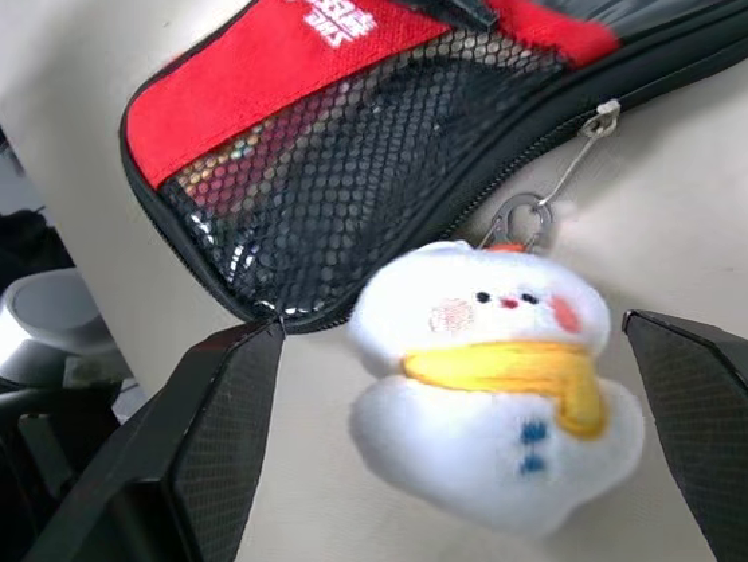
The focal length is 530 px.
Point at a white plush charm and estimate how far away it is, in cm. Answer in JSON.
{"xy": [490, 418], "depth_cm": 8.0}
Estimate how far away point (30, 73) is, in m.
0.239
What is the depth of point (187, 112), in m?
0.159
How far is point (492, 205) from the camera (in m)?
0.148
